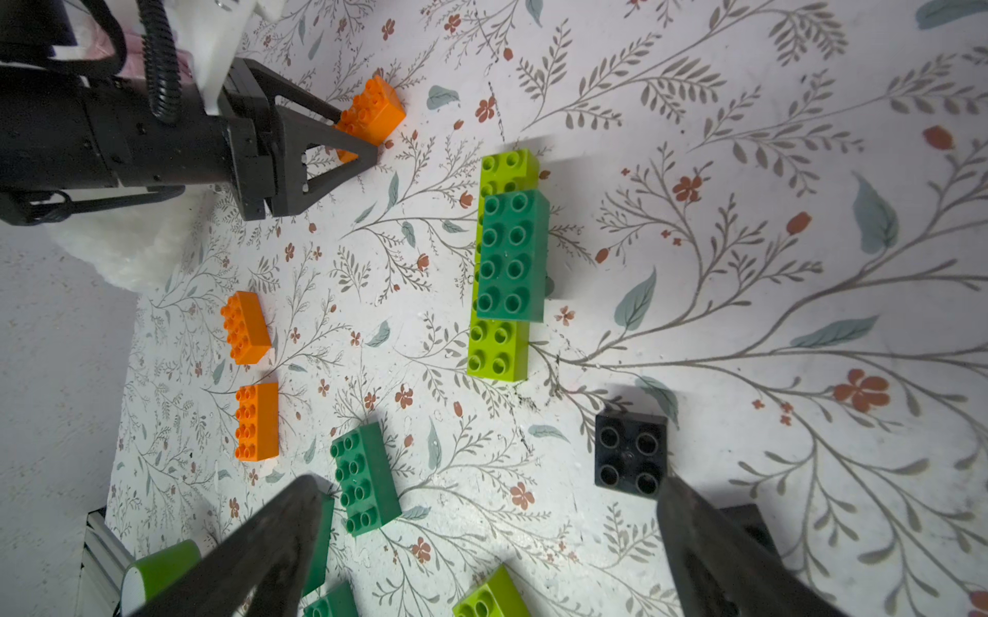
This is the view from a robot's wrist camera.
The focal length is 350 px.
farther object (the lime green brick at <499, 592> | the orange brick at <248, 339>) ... orange brick
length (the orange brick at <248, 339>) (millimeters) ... 71
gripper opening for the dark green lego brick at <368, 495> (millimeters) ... 38
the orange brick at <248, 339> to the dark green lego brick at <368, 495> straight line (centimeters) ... 19.9
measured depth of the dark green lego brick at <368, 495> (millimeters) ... 241
